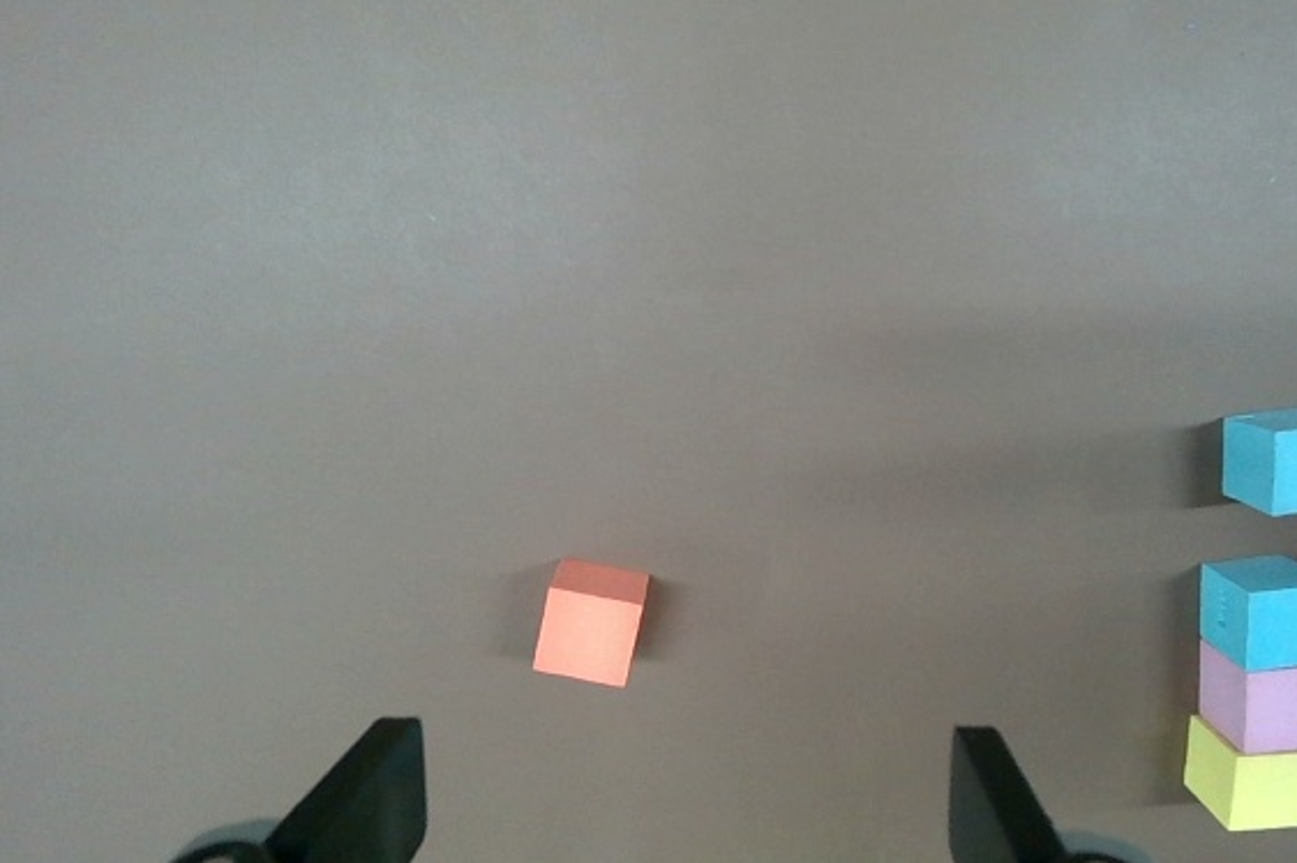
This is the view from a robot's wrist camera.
How wide does the hand have to open to take the orange block at pixel x=591, y=610?
Answer: 6.0 cm
Any idea how far the light blue block at pixel x=1263, y=603 is from the orange block at pixel x=591, y=610?
Answer: Around 45.2 cm, point to point.
The orange block at pixel x=591, y=610 — depth?
Answer: Depth: 58.3 cm.
What's the depth of the light blue block at pixel x=1263, y=603 in this frame?
Answer: The light blue block at pixel x=1263, y=603 sits about 60.3 cm away.
